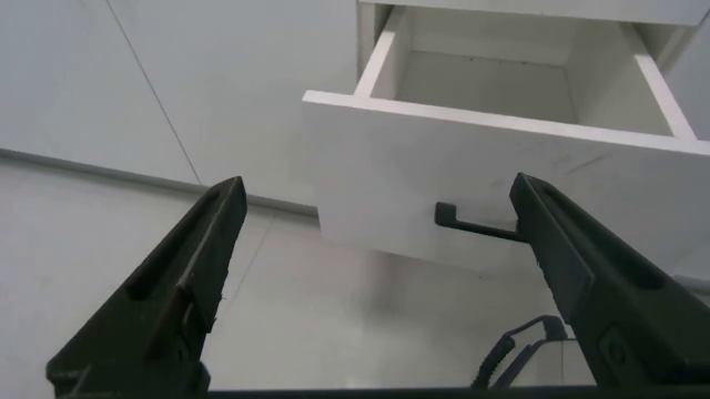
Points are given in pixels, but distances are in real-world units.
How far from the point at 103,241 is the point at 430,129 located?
895mm

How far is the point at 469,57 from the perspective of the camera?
2.186 ft

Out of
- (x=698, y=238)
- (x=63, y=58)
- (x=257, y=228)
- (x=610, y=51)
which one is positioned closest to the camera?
(x=698, y=238)

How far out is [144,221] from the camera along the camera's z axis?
2.986 ft

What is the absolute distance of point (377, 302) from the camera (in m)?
0.756

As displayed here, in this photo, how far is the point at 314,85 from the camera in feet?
1.815

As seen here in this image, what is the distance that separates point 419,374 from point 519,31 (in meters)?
0.634

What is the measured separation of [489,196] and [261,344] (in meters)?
0.562

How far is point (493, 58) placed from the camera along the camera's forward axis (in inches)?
25.97

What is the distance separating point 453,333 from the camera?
0.712 meters

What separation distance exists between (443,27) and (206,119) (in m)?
0.456

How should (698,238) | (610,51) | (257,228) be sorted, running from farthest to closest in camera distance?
(257,228) > (610,51) > (698,238)

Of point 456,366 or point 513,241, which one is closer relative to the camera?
point 513,241

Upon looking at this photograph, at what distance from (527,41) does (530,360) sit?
0.573 m

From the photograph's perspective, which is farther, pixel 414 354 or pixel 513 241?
pixel 414 354

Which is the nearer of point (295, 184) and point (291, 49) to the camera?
point (291, 49)

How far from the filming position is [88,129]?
2.538ft

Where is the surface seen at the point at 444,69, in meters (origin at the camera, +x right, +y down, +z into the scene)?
(0.166, -0.238, 0.648)

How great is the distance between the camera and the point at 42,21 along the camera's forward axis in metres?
0.590

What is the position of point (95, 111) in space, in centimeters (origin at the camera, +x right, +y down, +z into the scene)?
(-50.9, -18.2, 72.3)

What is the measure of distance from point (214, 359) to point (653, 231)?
2.345 feet

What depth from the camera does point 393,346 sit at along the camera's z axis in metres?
0.702

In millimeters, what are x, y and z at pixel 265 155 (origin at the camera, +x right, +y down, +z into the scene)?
(-164, -89, 697)
